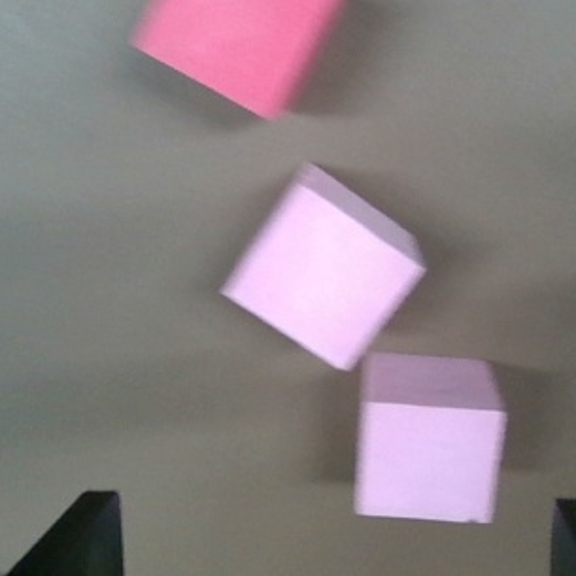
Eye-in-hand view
The pale pink cube at pixel (x=435, y=420): how wide? 6.7 cm
